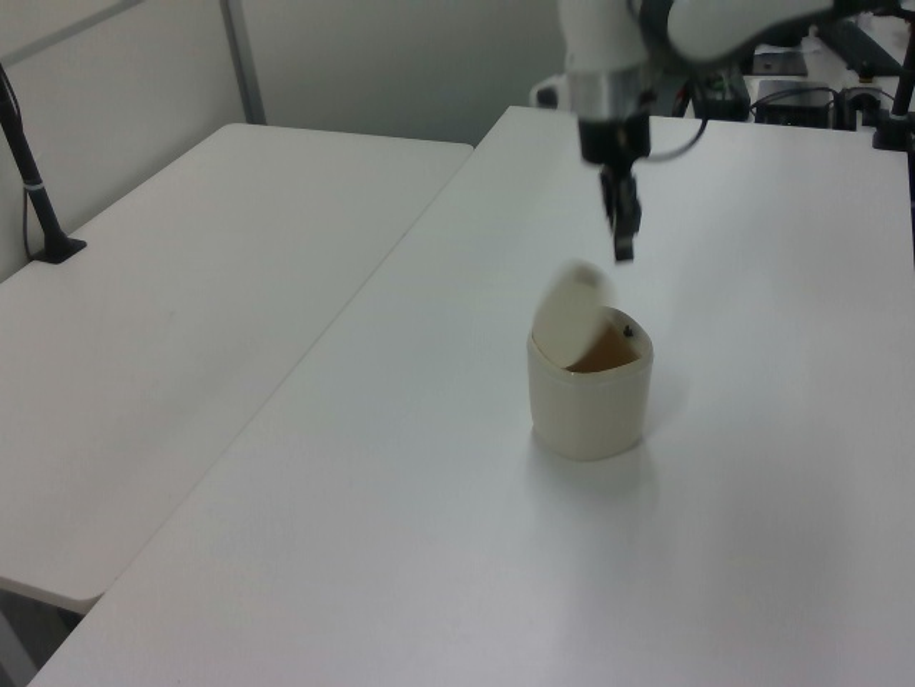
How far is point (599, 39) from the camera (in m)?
0.831
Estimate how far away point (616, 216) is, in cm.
90.4
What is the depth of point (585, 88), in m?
0.862
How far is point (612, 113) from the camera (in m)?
0.865
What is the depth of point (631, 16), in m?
0.820
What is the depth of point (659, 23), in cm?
73.9
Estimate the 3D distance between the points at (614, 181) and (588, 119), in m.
0.070
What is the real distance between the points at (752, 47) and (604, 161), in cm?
19.7
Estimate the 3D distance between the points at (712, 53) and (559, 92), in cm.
19.5
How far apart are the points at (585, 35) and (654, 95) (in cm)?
9.2
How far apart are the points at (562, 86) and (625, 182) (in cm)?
11.8
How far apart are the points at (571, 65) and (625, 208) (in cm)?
15.4
